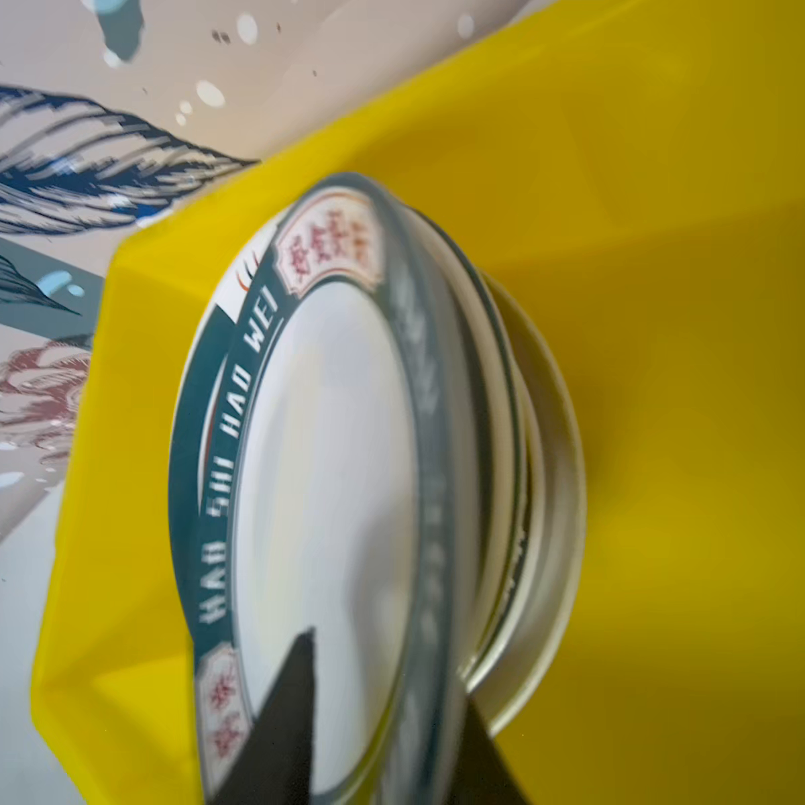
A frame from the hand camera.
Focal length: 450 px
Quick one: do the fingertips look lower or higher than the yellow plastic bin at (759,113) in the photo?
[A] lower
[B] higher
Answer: [A] lower
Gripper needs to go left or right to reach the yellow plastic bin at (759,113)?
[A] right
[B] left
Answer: [A] right
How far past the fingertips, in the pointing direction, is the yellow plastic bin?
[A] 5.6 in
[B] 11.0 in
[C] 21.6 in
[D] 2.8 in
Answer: [D] 2.8 in
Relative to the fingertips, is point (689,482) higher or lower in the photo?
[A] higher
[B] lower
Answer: [A] higher
